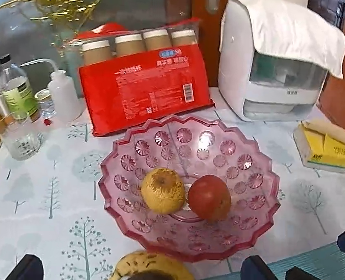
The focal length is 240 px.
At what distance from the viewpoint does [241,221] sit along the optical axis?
0.32 metres

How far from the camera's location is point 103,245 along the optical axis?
320mm

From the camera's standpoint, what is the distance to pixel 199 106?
559mm

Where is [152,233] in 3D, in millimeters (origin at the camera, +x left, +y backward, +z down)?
(25, -299, 126)

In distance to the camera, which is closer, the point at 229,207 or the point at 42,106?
the point at 229,207

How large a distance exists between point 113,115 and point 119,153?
0.12 meters

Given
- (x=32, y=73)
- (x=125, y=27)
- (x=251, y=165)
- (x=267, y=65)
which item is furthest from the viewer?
(x=125, y=27)

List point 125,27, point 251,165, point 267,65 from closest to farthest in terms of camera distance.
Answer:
point 251,165
point 267,65
point 125,27

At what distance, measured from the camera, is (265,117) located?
571mm

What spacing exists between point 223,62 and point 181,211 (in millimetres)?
378

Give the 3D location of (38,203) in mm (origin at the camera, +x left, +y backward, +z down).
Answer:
(241, -366, 108)

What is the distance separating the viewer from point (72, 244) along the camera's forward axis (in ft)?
1.03

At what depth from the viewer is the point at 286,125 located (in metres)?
0.57

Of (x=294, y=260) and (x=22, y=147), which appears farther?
(x=22, y=147)

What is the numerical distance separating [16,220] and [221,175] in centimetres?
38.4

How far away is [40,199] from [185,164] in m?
0.28

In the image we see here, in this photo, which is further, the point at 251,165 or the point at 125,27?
the point at 125,27

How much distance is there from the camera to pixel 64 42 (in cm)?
54.8

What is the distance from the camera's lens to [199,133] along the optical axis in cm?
44.9

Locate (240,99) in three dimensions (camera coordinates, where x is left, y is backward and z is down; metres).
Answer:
(-0.156, -0.523, -0.096)

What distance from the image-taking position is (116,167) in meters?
0.37

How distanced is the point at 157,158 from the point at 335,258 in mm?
385

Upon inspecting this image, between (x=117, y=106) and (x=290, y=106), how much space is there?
432 millimetres
